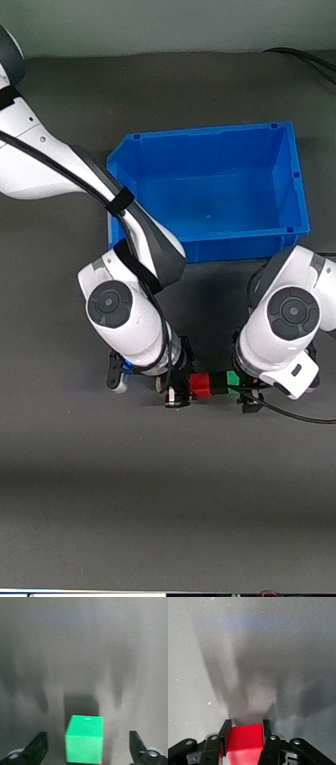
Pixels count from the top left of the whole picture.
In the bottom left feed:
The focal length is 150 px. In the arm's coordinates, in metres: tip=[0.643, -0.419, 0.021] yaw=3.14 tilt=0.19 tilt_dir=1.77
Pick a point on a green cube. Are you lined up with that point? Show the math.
Green cube: pixel (84, 738)
Where the gripper would land: (88, 741)
Offset right in the picture ≈ -0.003 m
Offset up in the picture ≈ 0.019 m
Picture right, in the arm's axes = (cos(yaw), sin(yaw)) = (cos(3.14), sin(3.14)) = (-1.000, 0.002)
Picture up, in the arm's axes = (-sin(yaw), cos(yaw)) = (-0.002, -1.000)
Move = offset right · picture right + offset up · picture up = -0.003 · (-1.000, 0.002) + 0.019 · (-0.002, -1.000) = (0.003, -0.019) m
New position = tip + move = (0.643, -0.419) + (0.003, -0.019) = (0.646, -0.438) m
Distance to move = √(0.003² + (-0.019)²) = 0.019 m
Lined up (within 0.02 m)? 0.019 < 0.02, so yes
